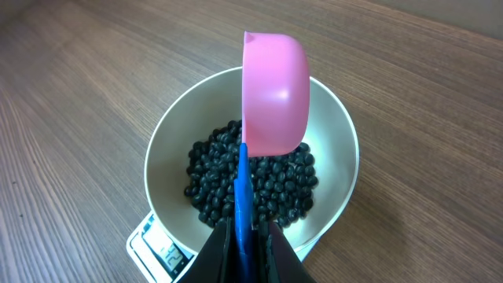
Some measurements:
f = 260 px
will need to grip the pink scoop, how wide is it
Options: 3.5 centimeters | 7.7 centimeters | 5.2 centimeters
3.5 centimeters
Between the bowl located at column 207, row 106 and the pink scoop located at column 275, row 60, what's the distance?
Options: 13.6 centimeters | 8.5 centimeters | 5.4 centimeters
13.6 centimeters
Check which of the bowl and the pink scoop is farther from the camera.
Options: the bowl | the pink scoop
the bowl
